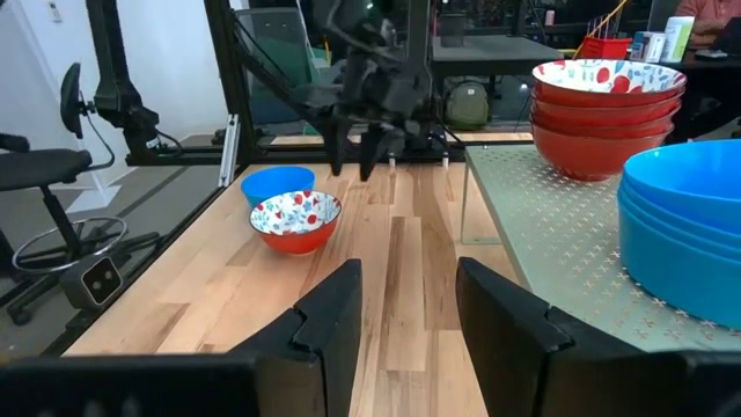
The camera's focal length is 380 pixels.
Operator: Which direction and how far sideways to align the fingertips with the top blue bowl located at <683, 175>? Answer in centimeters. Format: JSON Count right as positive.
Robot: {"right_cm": 18.3}
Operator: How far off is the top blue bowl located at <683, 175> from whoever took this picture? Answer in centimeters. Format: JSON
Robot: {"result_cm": 23.6}
